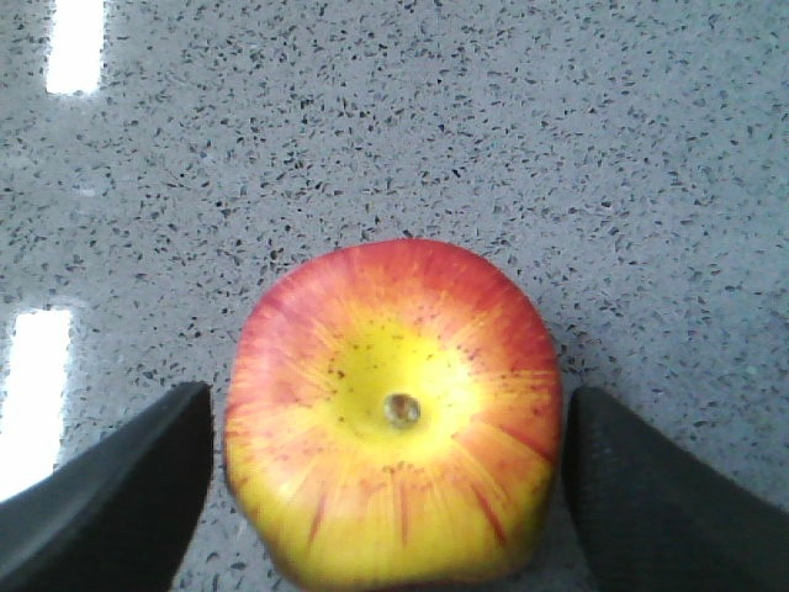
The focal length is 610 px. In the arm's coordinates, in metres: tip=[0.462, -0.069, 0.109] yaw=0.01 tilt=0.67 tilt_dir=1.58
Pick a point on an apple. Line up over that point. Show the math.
Apple: at (392, 418)
Where the gripper would land: (392, 429)
Error right in the image ≈ 0.000 m
Error up in the image ≈ 0.000 m
Image right, in the arm's axes = (cos(yaw), sin(yaw)) = (cos(0.01), sin(0.01)) = (1.000, 0.010)
Image up, in the arm's axes = (-sin(yaw), cos(yaw)) = (-0.010, 1.000)
Move = error right × image right + error up × image up = 0.000 × (1.000, 0.010) + 0.000 × (-0.010, 1.000) = (0.000, 0.000) m
Target = tip + move = (0.462, -0.069) + (0.000, 0.000) = (0.462, -0.069) m
Distance to move = √(0.000² + 0.000²) = 0.000 m
Lined up to begin with (within 0.02 m)? 0.000 < 0.02, so yes
